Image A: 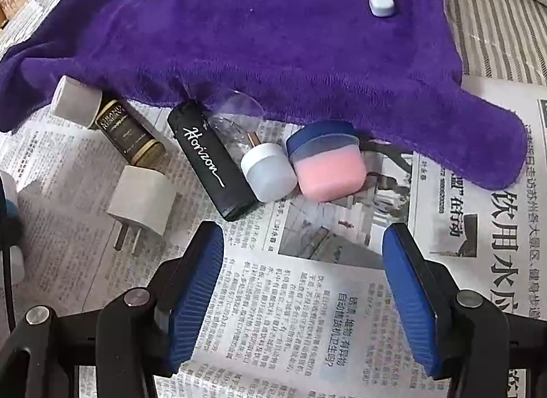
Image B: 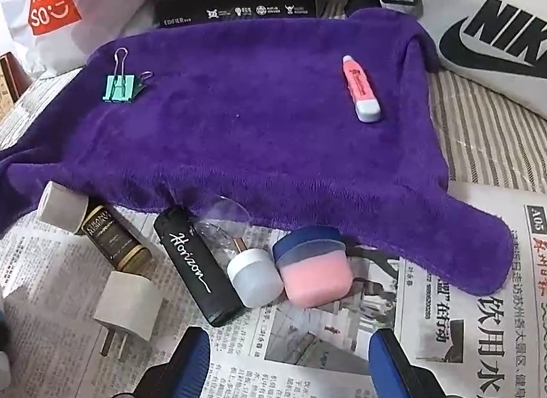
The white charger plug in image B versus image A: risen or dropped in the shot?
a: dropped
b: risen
a: dropped
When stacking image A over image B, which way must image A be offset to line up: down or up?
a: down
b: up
a: down
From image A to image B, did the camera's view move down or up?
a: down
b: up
b: up
